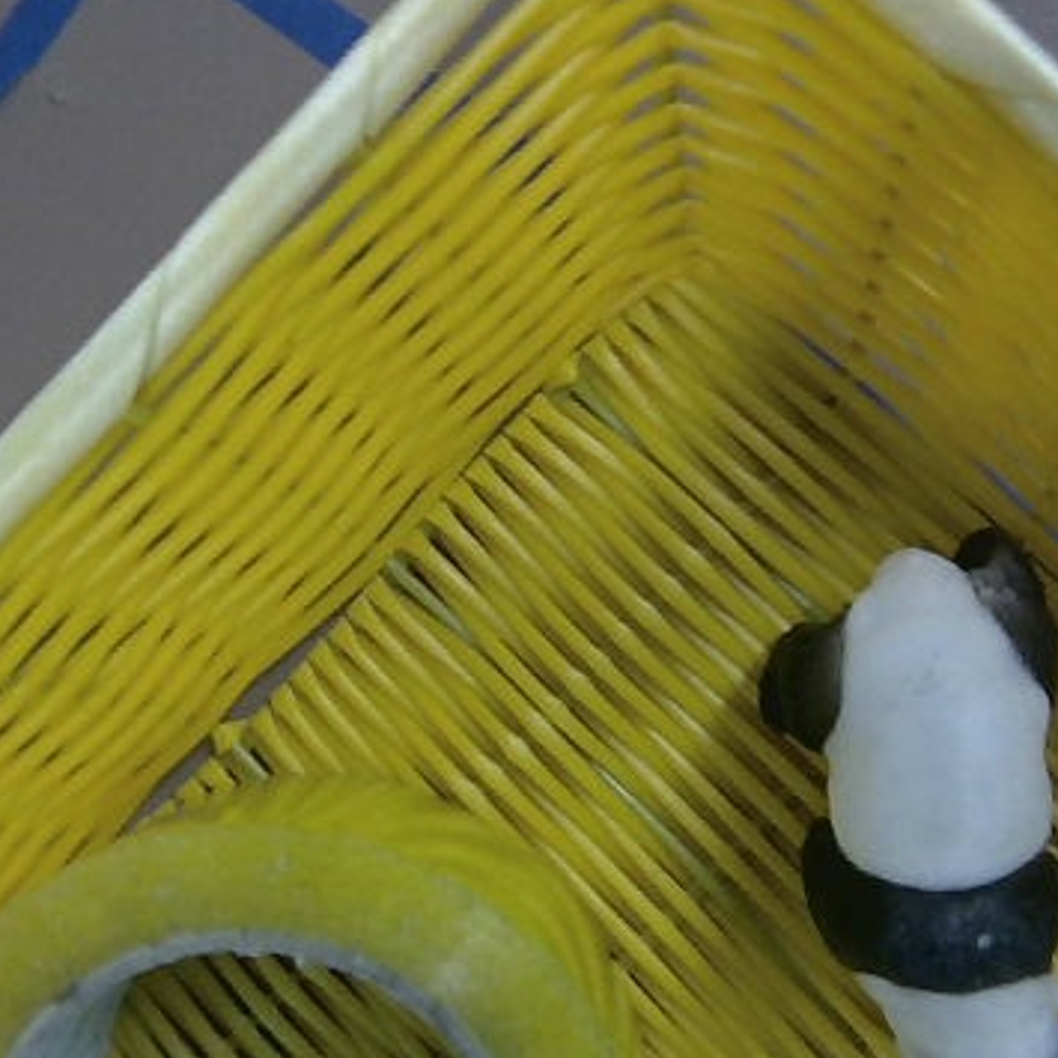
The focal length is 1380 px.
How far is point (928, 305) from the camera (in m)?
0.199
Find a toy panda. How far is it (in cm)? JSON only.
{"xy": [922, 692], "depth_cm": 18.3}
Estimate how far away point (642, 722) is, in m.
0.229
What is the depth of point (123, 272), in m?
0.245
